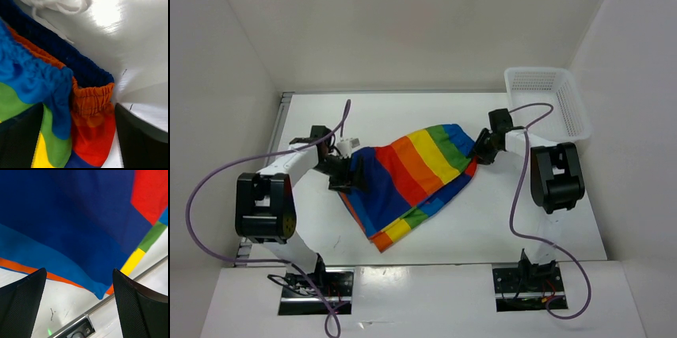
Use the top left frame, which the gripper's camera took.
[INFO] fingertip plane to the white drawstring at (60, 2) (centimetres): 5.3
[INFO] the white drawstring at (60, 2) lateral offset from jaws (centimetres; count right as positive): -1.4
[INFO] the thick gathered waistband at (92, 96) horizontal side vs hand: right
